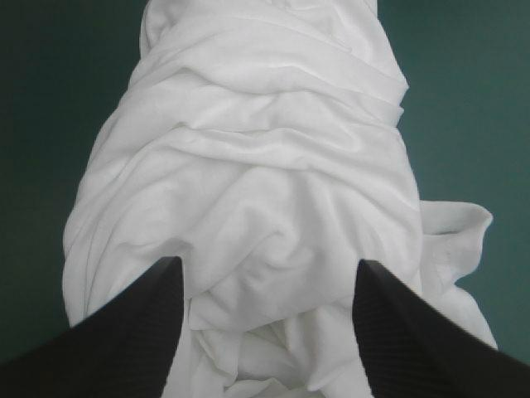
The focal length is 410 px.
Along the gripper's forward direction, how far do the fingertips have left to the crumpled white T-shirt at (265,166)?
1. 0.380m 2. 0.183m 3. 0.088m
3

